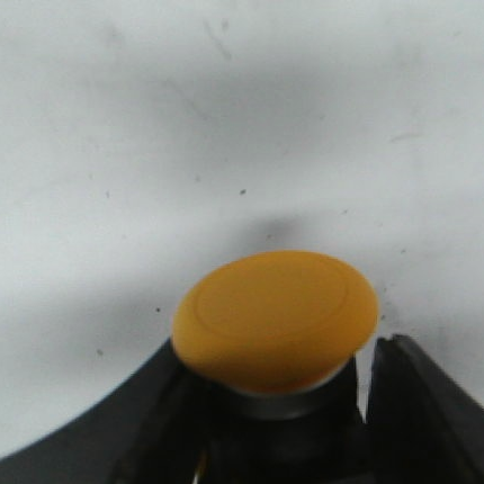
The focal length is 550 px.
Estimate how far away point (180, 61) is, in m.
0.16
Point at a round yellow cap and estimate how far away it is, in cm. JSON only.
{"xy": [275, 320], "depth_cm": 10.1}
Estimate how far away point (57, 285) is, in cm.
16.7
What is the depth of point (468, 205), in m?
0.18
